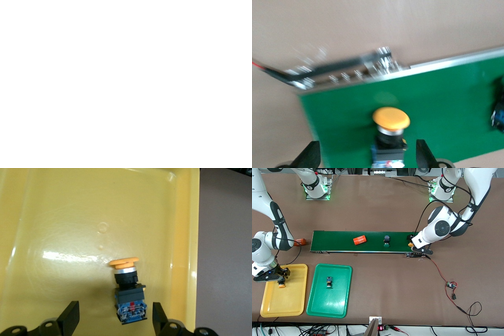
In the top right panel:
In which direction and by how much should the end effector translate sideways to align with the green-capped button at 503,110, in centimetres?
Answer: I'd say 17.4 centimetres to the right.
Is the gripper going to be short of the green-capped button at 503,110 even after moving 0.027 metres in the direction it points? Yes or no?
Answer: Yes.
